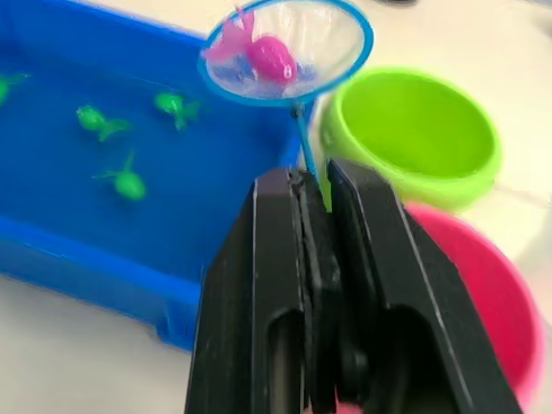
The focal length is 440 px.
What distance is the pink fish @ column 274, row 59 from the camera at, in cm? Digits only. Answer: 20.0
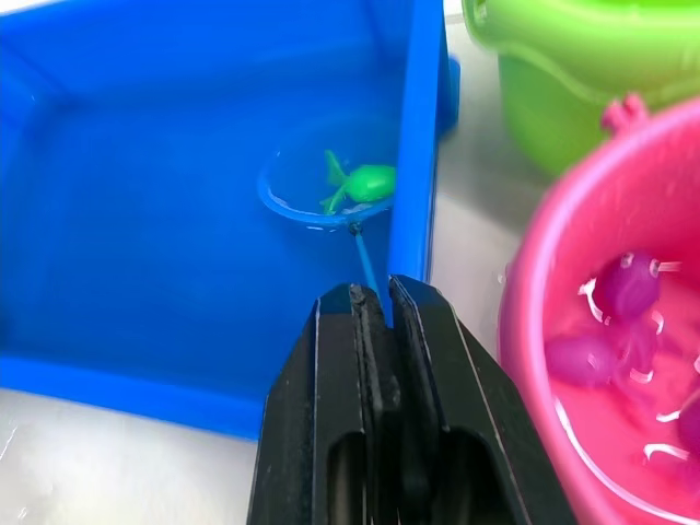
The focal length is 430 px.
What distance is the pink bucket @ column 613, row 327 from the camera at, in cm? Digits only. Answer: 14.9
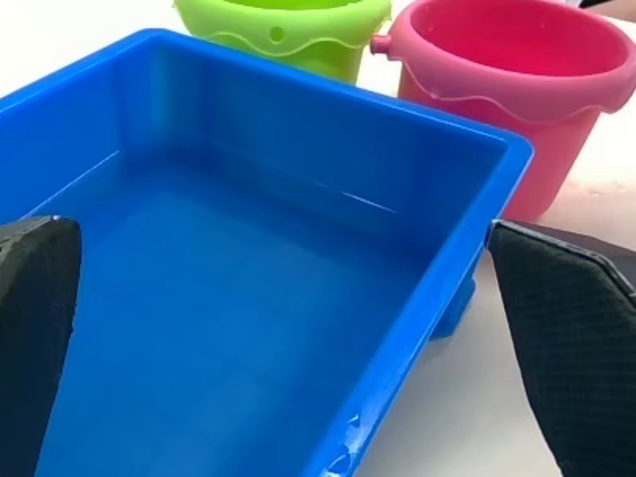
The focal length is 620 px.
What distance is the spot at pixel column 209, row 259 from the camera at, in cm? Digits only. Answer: 28.1
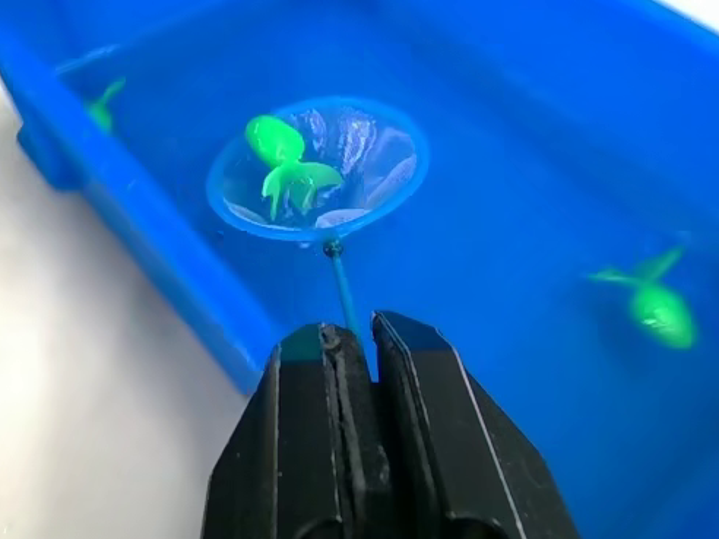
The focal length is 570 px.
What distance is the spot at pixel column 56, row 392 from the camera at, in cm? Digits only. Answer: 18.0
